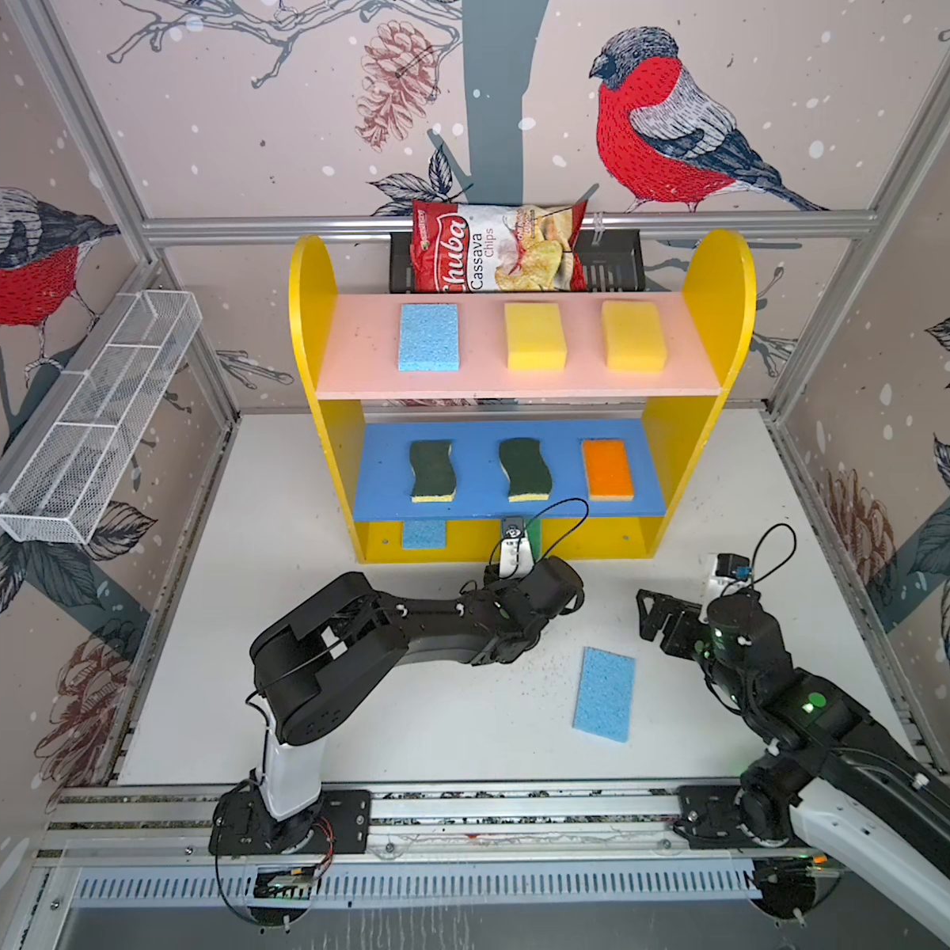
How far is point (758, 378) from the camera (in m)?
1.210
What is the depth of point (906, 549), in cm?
89.7
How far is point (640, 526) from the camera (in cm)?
102.7
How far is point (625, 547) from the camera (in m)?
1.004
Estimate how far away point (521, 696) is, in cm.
85.6
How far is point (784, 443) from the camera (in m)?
1.229
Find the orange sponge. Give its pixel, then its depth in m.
(608, 465), 0.933 m
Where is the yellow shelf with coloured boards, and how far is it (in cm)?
(437, 419), 125.4 cm
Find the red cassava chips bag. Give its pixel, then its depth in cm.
(457, 248), 89.0 cm
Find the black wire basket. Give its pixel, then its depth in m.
(606, 255), 0.944 m
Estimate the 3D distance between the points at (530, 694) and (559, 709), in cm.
4.7
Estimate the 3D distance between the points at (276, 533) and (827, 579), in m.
0.967
